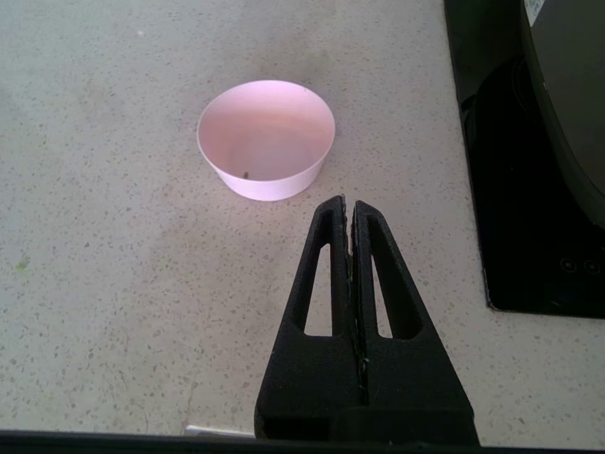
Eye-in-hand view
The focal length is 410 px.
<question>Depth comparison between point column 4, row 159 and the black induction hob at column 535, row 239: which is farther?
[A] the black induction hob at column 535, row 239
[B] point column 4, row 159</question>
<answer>B</answer>
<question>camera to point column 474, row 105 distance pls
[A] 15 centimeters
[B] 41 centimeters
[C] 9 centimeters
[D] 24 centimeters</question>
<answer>B</answer>
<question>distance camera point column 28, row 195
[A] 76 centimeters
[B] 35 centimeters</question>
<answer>B</answer>
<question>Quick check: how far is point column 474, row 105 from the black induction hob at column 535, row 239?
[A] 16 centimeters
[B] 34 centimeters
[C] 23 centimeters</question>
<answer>A</answer>
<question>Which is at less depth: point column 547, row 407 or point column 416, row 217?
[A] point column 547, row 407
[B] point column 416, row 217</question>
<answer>A</answer>
